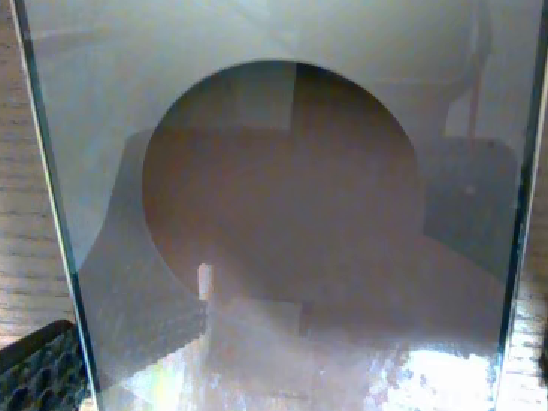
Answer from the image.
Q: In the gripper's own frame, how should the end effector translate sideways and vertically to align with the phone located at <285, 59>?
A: 0.5cm to the left and 5.5cm up.
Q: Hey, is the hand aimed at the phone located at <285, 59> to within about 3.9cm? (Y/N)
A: N.
